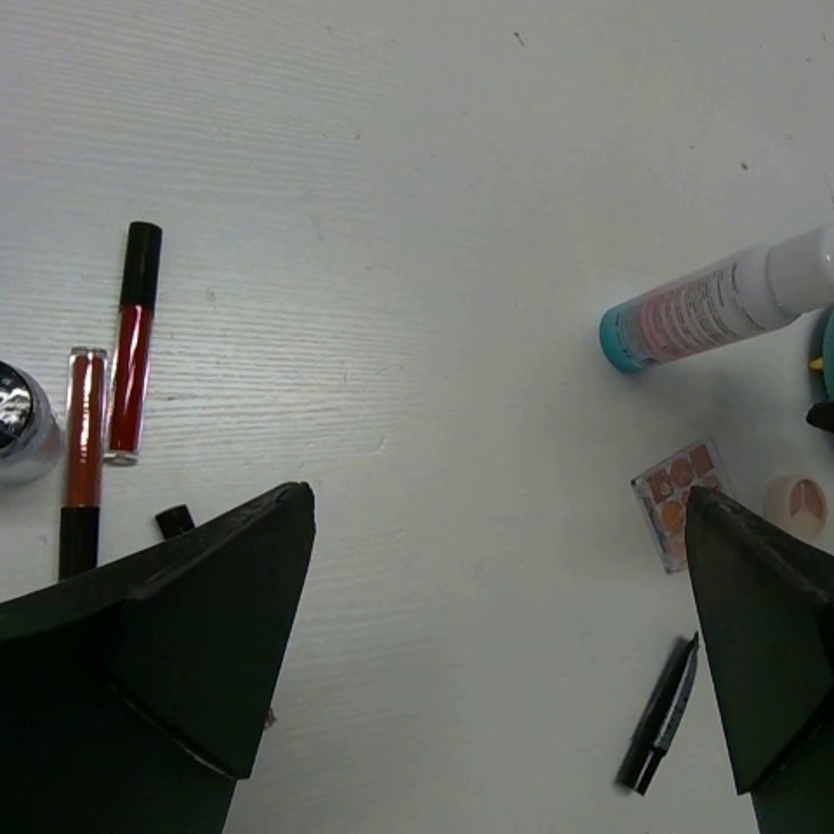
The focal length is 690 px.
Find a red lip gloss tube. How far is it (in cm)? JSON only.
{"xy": [131, 339], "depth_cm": 28.9}
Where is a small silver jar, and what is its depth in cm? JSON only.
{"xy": [4, 417], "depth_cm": 19.6}
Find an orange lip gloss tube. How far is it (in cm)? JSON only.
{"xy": [82, 478], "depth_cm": 27.3}
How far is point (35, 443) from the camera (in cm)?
22.1
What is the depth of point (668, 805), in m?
0.408
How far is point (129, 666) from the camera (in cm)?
8.1
